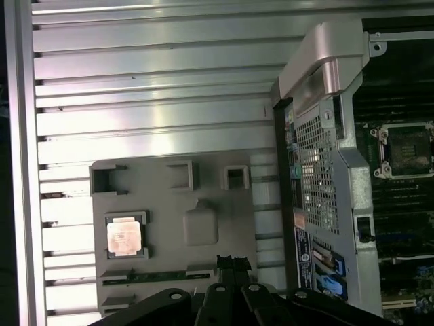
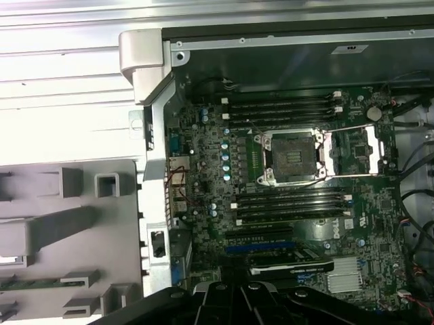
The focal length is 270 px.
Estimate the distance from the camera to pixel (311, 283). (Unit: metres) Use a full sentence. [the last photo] The estimated depth of pixel (311, 283) from the camera is 0.355m.
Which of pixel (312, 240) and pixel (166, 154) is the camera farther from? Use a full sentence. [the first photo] Between pixel (312, 240) and pixel (166, 154), the more distant from the lens is pixel (166, 154).
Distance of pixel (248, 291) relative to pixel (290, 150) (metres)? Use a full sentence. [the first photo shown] distance from pixel (290, 150) to pixel (248, 291) is roughly 0.263m
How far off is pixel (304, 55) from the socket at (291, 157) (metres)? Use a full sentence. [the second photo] A straight line from the socket at (291, 157) to pixel (304, 55) would be 0.141m long.
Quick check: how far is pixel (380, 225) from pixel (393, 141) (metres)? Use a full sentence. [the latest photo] The distance of pixel (380, 225) from pixel (393, 141) is about 0.116m.
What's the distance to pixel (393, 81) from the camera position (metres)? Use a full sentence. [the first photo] The distance between the camera and pixel (393, 81) comes out to 0.356m.
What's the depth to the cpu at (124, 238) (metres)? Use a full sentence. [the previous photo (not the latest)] The scene depth at the cpu at (124, 238) is 0.347m.
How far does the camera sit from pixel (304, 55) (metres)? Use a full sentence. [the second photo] Measured from the camera, pixel (304, 55) is 0.257m away.
